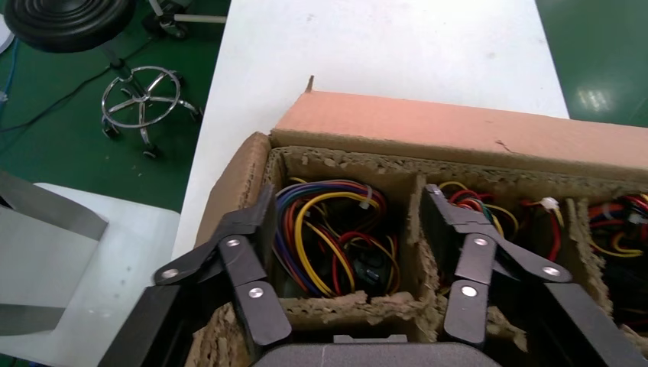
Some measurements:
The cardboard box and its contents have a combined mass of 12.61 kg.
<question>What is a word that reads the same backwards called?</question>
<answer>A palindrome</answer>
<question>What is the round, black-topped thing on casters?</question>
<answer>A stool</answer>
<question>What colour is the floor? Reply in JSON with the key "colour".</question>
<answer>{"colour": "green"}</answer>
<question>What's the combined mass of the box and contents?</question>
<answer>The box and its contents have a combined mass of 12.61 kg.</answer>
<question>Say which is more distant from the camera: the black stool at x=69, y=19 or the white table at x=383, y=47.</question>
<answer>the black stool</answer>
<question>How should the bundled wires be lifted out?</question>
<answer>Gently, without snagging or tugging them</answer>
<question>In the actual world, the black stool at x=69, y=19 is how far from the spot at x=328, y=238, in millimetres?</question>
<answer>roughly 1094 mm</answer>
